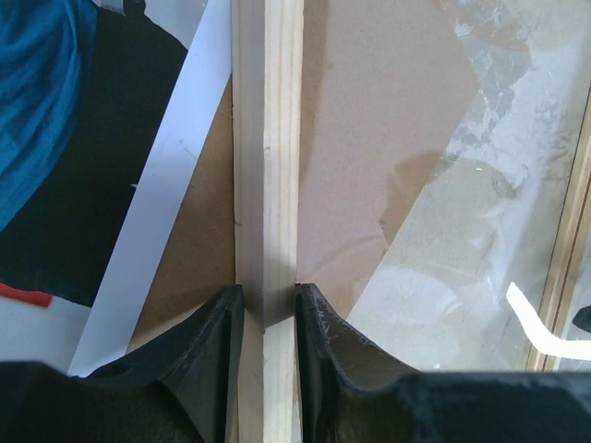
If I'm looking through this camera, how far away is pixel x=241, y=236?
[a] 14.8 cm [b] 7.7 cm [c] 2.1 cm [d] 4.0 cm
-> a
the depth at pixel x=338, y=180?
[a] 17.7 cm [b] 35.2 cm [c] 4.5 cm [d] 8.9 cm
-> a
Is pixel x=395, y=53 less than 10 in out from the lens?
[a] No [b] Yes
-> b
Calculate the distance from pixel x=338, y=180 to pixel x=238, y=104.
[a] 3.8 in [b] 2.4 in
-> b
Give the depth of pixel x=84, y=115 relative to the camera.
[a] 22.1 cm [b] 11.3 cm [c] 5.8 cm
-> b
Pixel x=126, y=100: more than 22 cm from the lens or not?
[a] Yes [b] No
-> b
